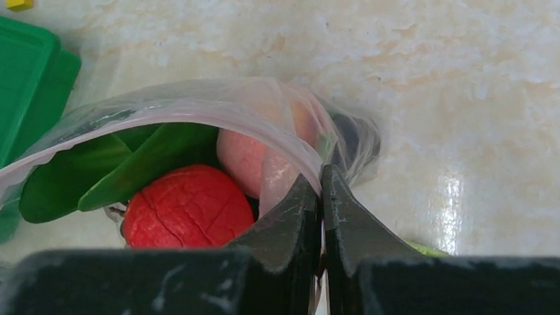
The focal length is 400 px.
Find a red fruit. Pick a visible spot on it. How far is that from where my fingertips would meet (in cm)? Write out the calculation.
Where the fingertips would meet: at (321, 171), depth ≈ 14.9 cm
Red fruit: at (187, 212), depth ≈ 20.2 cm
Forward = object depth − fingertip depth = 20.2 − 14.9 = 5.3 cm
Right of the fingertips ≈ -7.0 cm
Down from the fingertips ≈ 2.8 cm
Total distance = √(forward² + right² + down²) = √(5.3² + (-7.0)² + 2.8²) = 9.2 cm
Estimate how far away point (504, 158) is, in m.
0.395
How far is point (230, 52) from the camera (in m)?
0.441
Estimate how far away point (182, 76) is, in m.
0.442
